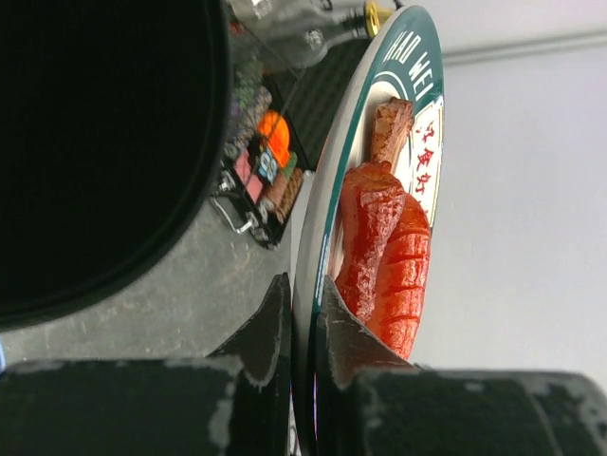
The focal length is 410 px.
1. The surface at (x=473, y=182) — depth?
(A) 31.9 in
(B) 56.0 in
A
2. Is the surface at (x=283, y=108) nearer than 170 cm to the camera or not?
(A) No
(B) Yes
B
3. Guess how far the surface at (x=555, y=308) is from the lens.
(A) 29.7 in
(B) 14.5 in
A
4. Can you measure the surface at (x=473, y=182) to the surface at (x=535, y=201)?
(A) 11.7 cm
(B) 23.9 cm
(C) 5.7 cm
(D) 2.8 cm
A
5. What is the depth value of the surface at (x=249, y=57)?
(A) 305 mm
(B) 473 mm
B
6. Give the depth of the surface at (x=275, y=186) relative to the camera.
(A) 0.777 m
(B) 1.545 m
A
